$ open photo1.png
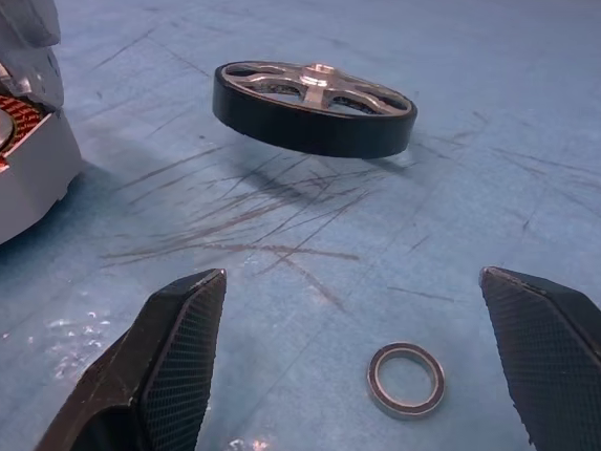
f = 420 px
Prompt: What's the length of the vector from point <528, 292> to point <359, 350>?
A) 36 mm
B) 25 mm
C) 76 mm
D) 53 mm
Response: D) 53 mm

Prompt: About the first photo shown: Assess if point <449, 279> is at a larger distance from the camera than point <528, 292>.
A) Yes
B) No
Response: A) Yes

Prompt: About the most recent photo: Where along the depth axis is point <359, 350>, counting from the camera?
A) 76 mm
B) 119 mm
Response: B) 119 mm

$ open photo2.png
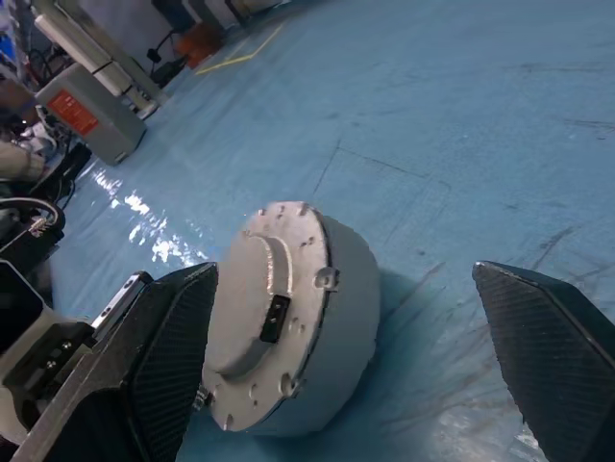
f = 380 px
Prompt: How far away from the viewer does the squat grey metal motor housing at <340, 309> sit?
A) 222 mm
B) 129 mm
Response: B) 129 mm

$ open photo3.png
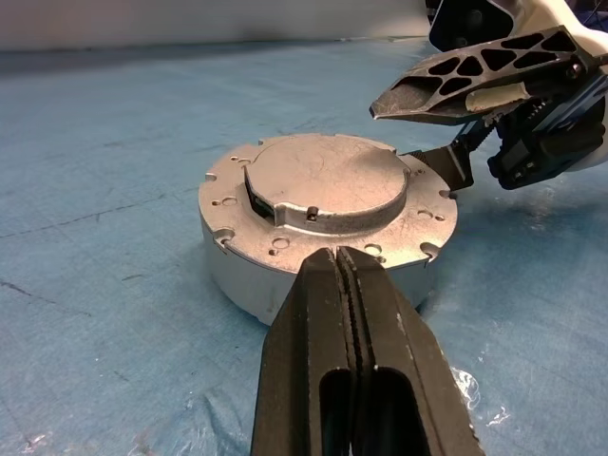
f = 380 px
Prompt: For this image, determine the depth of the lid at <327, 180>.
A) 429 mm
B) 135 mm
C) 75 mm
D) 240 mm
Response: B) 135 mm

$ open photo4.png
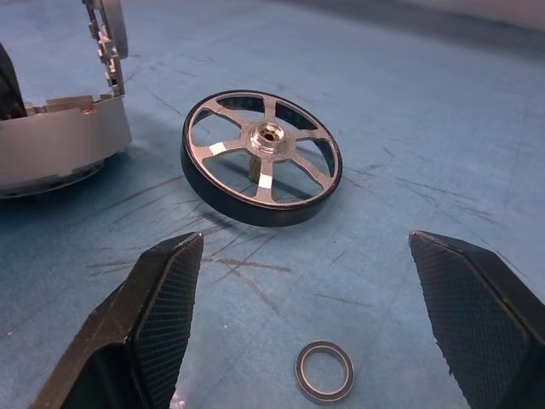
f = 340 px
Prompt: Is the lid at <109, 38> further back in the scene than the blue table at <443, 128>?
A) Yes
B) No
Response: B) No

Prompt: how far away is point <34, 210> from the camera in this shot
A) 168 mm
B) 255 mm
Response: A) 168 mm

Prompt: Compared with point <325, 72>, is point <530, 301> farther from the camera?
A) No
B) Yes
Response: A) No

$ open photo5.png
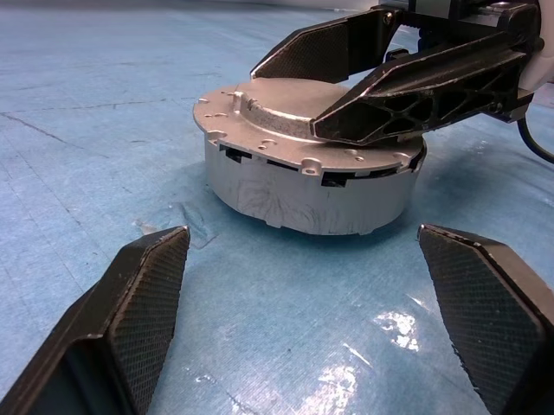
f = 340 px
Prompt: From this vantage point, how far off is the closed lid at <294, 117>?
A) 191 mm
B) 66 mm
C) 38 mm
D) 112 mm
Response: D) 112 mm

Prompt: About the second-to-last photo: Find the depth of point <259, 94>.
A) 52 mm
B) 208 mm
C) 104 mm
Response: B) 208 mm

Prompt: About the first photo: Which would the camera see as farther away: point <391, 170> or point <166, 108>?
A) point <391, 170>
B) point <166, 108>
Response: B) point <166, 108>

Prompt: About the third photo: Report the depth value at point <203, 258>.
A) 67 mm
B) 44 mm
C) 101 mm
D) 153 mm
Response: D) 153 mm

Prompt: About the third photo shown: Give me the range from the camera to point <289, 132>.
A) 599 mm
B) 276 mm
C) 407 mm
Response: B) 276 mm

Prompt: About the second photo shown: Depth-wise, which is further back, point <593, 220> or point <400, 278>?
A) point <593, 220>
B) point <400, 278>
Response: B) point <400, 278>

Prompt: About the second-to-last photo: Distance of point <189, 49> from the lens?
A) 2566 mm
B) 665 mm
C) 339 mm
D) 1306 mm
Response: C) 339 mm

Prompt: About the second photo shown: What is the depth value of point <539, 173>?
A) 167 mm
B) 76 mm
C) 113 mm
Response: A) 167 mm

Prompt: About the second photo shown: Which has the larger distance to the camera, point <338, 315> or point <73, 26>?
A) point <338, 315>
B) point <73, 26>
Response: B) point <73, 26>

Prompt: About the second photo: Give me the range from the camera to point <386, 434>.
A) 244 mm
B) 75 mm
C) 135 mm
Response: C) 135 mm

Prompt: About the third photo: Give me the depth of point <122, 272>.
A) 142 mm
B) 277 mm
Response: A) 142 mm

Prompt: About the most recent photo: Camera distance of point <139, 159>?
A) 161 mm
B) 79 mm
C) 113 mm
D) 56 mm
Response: A) 161 mm

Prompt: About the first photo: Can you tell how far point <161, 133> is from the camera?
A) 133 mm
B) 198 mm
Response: B) 198 mm

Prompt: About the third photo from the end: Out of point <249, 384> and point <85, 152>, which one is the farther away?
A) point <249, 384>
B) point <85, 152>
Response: B) point <85, 152>

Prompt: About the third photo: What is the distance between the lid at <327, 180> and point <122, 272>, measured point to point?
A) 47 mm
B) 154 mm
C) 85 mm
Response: C) 85 mm

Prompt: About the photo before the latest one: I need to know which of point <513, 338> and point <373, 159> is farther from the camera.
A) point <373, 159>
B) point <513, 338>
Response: A) point <373, 159>

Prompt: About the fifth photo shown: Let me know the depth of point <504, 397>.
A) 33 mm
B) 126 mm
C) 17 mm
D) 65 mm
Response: D) 65 mm

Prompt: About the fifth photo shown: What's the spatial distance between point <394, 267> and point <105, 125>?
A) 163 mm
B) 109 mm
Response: A) 163 mm

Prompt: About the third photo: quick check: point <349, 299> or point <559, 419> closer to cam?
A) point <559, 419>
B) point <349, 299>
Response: B) point <349, 299>

